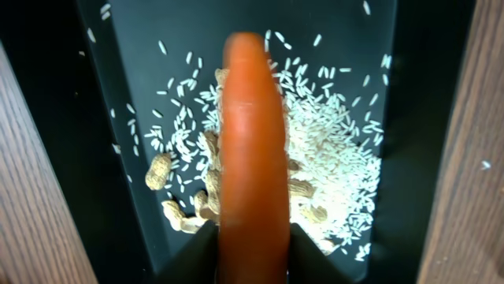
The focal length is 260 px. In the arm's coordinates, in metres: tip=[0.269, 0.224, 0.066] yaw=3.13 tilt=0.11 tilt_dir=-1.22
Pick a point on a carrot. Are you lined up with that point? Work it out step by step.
Carrot: pixel (254, 193)
Going straight down, the gripper lands at: (250, 233)
Offset right in the image ≈ 0.002 m
Offset up in the image ≈ 0.023 m
Image right, in the arm's axes = (cos(yaw), sin(yaw)) = (cos(3.13), sin(3.13)) = (-1.000, 0.012)
Image up, in the arm's axes = (-sin(yaw), cos(yaw)) = (-0.012, -1.000)
Move = offset right × image right + offset up × image up = 0.002 × (-1.000, 0.012) + 0.023 × (-0.012, -1.000) = (-0.002, -0.023) m
Target = tip + move = (0.269, 0.224) + (-0.002, -0.023) = (0.267, 0.201) m
Distance to move = √((-0.002)² + (-0.023)²) = 0.023 m
Lined up (within 0.02 m)? 0.023 ≥ 0.02, so no
